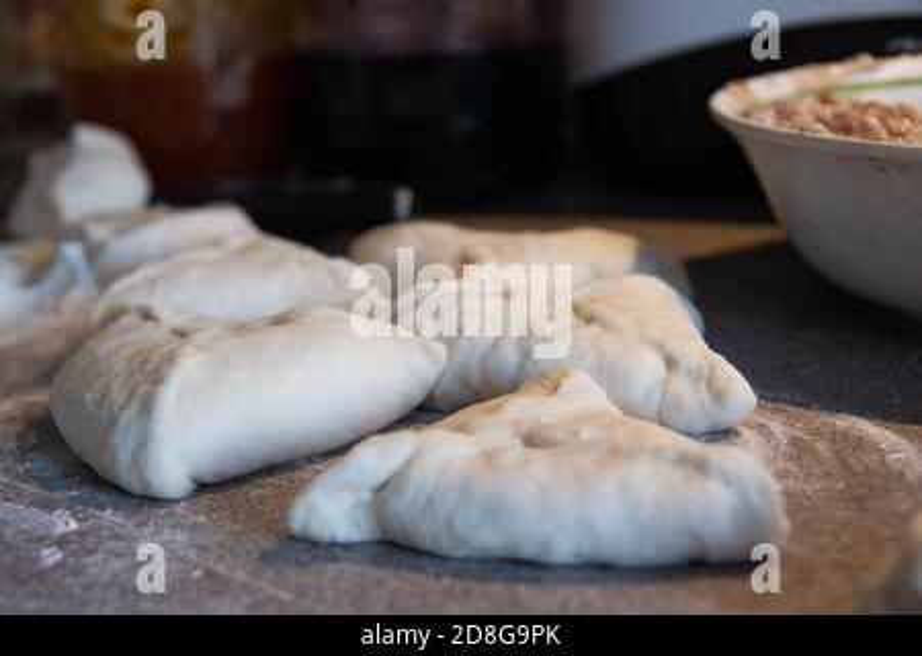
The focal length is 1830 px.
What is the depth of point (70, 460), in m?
0.491
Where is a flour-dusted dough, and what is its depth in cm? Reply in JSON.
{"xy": [548, 488], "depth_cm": 41.3}
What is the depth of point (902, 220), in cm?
51.1
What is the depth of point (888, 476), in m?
0.453
